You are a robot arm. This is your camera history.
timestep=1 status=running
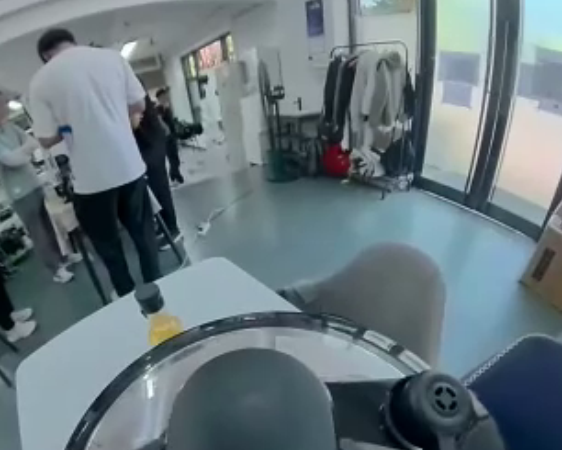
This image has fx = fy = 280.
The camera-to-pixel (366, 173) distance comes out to 396 centimetres.
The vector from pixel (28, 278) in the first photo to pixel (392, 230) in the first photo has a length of 395 centimetres.
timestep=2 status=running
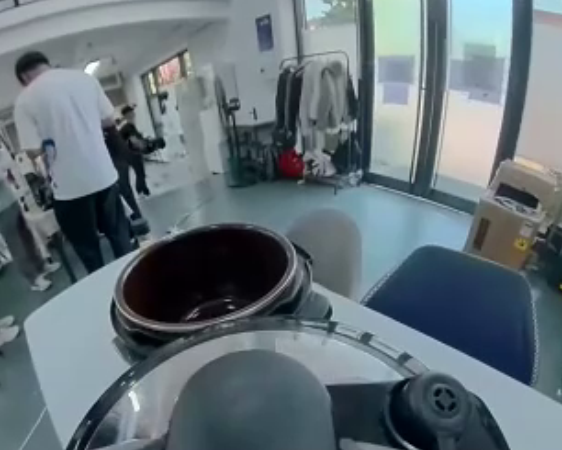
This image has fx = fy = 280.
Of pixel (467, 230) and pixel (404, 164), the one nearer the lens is pixel (467, 230).
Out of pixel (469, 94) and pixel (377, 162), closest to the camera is pixel (469, 94).
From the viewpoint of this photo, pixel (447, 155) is 338 centimetres away.
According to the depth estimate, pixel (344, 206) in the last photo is 363 centimetres from the camera.
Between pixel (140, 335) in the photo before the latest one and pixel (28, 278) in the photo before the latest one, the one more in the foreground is pixel (140, 335) in the photo before the latest one.
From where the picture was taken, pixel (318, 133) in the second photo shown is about 407 centimetres away.
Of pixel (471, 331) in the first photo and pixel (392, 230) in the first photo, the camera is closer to pixel (471, 331) in the first photo.
